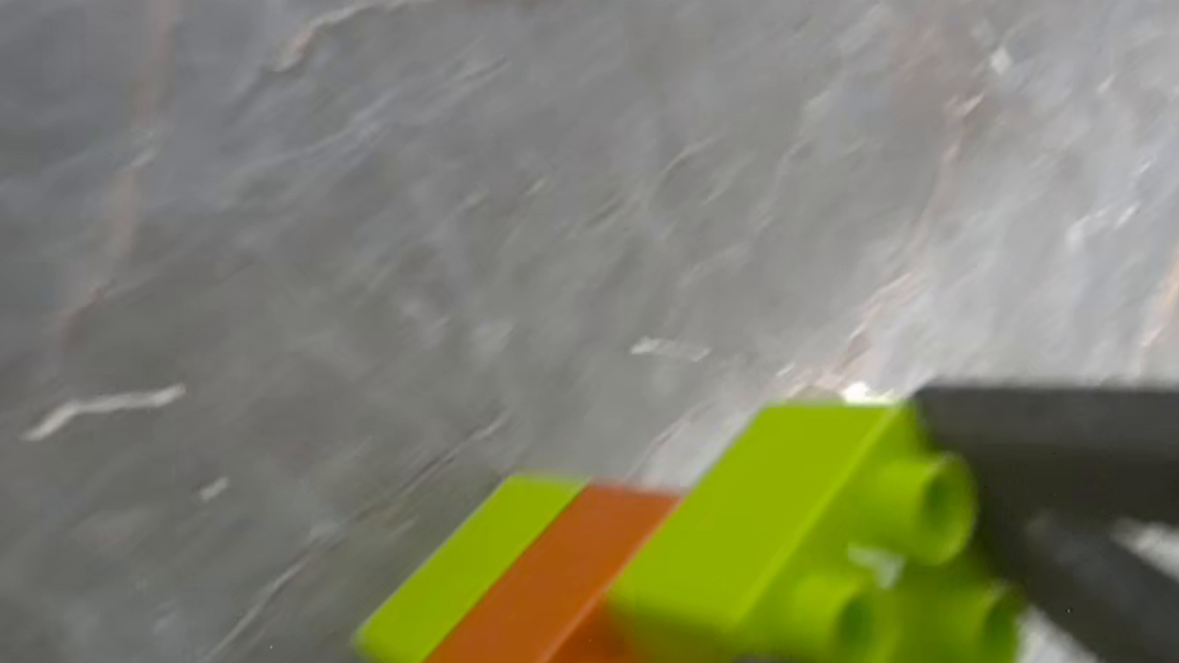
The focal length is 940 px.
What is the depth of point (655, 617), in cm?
9.3
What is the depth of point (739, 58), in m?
0.166
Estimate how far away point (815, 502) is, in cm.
9.2
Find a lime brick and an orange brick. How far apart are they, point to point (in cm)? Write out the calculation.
Lime brick: at (808, 564), depth ≈ 8.9 cm
Orange brick: at (537, 656), depth ≈ 9.7 cm
Difference in the image plane ≈ 2.8 cm
Depth difference = 9.7 - 8.9 = 0.8 cm
Distance = sqrt(difference in the image plane^2 + depth difference^2) = sqrt(2.8^2 + 0.8^2) = 2.9 cm
